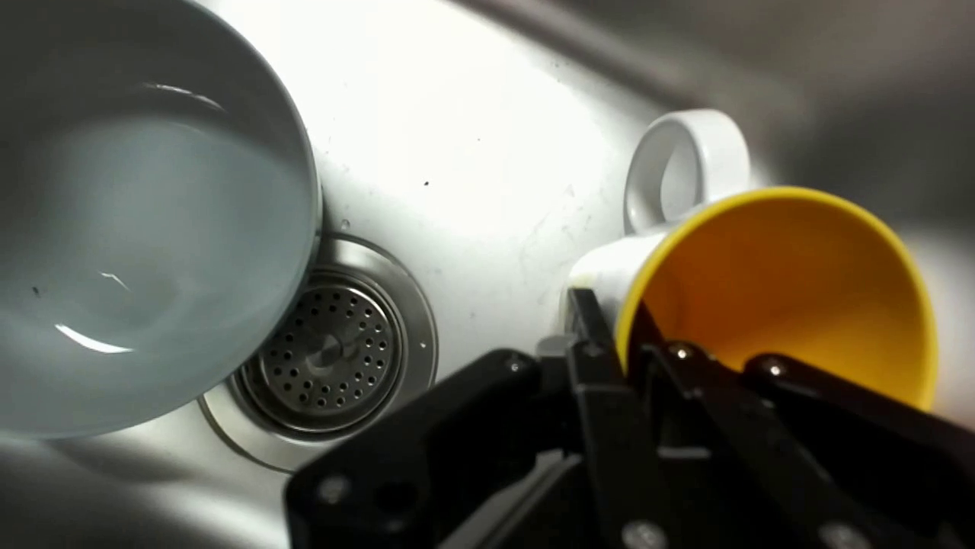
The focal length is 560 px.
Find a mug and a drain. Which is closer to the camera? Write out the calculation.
Mug: pixel (773, 271), depth ≈ 17.9 cm
Drain: pixel (320, 376), depth ≈ 27.1 cm
Depths: 17.9 < 27.1
Closer: mug
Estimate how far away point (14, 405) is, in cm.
21.6
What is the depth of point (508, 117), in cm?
29.0
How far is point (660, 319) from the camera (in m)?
0.225
